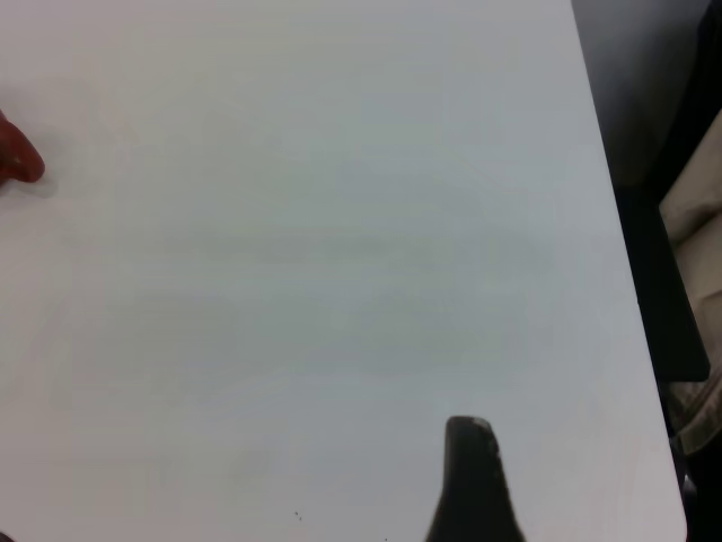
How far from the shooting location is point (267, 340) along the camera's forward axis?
1.655ft

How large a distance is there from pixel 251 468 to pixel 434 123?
0.33 m

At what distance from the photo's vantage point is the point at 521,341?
0.51 meters

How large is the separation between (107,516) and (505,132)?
43.6 cm

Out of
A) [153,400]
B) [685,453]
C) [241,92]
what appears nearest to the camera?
[153,400]

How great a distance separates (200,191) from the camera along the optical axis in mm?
567

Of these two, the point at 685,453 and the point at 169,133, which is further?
the point at 685,453

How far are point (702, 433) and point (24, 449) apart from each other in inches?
34.29

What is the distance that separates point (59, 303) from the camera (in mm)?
514

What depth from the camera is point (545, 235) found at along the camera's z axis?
55.6cm

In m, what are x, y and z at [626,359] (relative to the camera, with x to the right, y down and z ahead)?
(0.199, 0.061, 0.506)

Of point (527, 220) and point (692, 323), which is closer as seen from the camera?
point (527, 220)

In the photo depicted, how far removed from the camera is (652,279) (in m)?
0.91

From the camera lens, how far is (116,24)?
2.156 ft

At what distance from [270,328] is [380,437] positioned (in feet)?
0.38

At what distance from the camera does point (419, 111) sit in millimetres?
616

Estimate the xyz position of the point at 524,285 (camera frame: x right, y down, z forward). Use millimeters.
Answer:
(131, 6, 533)

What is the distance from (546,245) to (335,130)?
206mm

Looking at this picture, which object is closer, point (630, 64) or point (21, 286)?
point (21, 286)

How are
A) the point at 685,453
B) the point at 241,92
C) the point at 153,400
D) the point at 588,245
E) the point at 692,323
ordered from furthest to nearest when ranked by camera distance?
the point at 685,453, the point at 692,323, the point at 241,92, the point at 588,245, the point at 153,400

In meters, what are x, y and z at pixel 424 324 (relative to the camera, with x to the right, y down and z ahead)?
(0.053, 0.036, 0.515)

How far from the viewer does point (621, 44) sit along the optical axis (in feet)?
3.42

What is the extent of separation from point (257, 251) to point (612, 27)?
747mm
